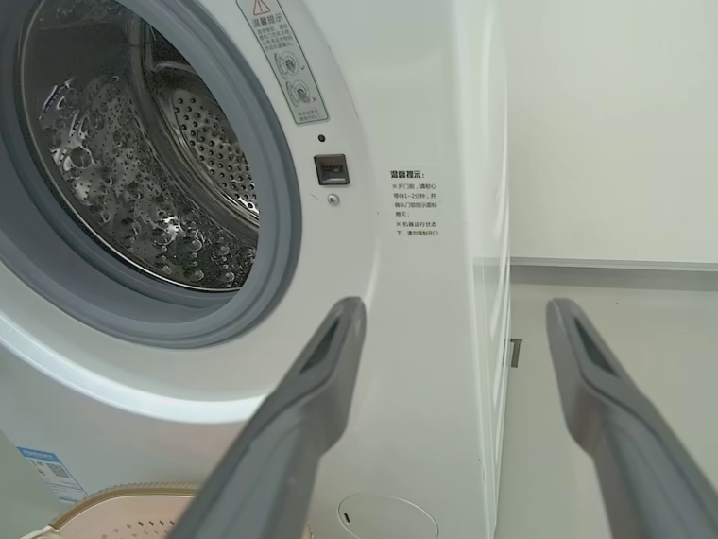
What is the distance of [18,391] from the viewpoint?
0.540m

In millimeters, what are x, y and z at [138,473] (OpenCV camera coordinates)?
(-243, 227, 557)

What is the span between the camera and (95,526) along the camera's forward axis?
0.514 m

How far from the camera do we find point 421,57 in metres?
0.244

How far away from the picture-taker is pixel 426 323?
1.089 feet

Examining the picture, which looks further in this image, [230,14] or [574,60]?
[574,60]

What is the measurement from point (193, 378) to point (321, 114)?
29.7cm

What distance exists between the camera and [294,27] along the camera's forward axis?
0.900ft

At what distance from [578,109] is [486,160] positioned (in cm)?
55.3

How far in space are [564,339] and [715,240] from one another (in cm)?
95.1

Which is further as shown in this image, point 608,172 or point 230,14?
point 608,172

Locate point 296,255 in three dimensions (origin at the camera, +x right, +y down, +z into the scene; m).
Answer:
(-0.046, -0.010, 0.359)

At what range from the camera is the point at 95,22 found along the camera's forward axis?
56.9cm

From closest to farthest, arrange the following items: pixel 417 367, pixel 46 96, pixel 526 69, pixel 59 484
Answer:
pixel 417 367 → pixel 46 96 → pixel 59 484 → pixel 526 69

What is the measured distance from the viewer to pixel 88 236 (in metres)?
0.518

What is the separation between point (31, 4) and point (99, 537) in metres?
0.503

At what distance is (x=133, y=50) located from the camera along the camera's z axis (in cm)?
67.5

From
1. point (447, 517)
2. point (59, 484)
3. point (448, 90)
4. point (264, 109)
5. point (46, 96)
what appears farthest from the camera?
point (59, 484)

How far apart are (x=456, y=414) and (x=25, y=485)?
70.3 centimetres

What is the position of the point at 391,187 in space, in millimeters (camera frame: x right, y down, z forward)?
(20, -50, 286)

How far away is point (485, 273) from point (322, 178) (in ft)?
0.464

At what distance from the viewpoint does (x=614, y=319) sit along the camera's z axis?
0.835 m

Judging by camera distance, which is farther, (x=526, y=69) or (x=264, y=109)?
(x=526, y=69)
